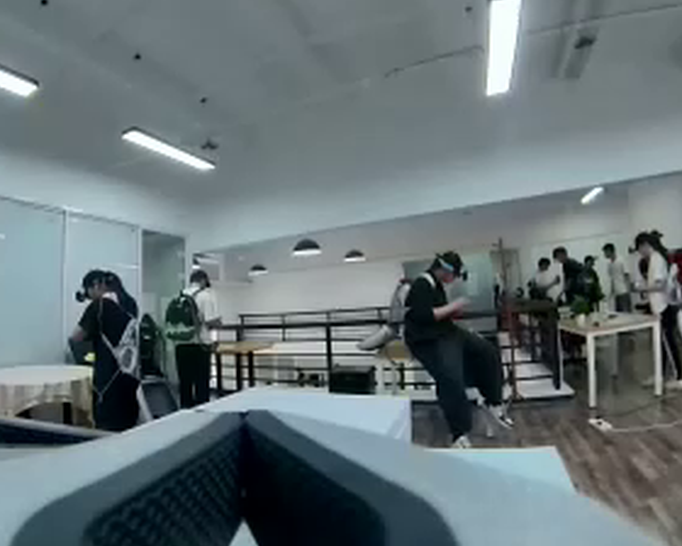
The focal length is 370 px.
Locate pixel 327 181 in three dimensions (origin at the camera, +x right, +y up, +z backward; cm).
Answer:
(-14.4, 113.4, -453.7)

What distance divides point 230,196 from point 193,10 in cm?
279.8

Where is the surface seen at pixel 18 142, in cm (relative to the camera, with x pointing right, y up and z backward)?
(-311.4, 124.7, -256.0)

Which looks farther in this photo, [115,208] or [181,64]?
[115,208]

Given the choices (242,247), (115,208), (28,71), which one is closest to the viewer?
(28,71)

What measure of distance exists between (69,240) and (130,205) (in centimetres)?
100.1

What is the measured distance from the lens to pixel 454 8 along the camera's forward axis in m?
2.79

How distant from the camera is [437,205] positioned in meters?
4.14

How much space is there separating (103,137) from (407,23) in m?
3.58

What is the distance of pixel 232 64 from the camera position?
10.514ft

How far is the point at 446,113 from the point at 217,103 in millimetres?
2687

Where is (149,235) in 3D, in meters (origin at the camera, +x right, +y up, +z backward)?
(-2.471, 0.463, -4.334)

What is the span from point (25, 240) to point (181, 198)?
2.41 meters

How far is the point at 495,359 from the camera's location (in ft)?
9.63

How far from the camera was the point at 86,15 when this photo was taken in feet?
6.85

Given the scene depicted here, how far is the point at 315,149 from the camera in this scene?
15.089 feet

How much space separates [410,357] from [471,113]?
109.89 inches

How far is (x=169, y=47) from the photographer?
9.021 feet

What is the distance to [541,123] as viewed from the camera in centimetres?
382.0

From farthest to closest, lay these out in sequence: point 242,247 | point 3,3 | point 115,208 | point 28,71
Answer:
point 242,247 > point 115,208 > point 28,71 > point 3,3

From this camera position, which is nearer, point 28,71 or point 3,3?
point 3,3

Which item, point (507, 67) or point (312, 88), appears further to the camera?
point (312, 88)

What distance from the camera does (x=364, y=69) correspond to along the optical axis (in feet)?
11.84
